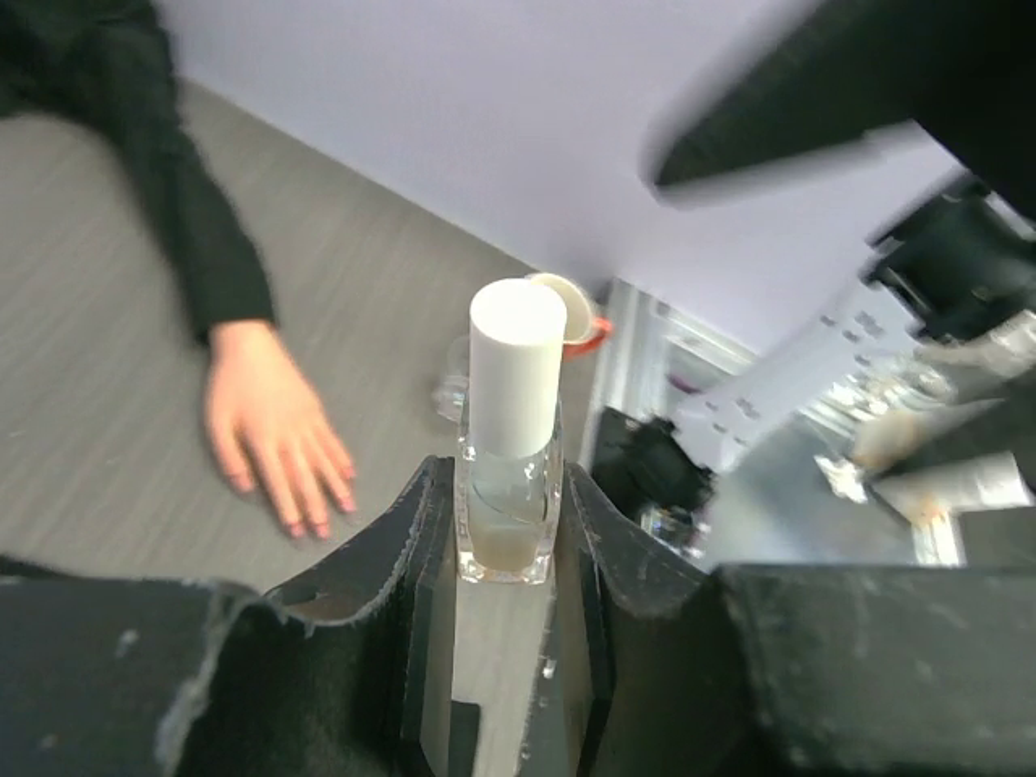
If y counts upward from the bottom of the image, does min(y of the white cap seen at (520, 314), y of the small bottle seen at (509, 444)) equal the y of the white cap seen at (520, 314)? no
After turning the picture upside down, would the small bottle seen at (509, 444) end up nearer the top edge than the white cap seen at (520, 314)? yes
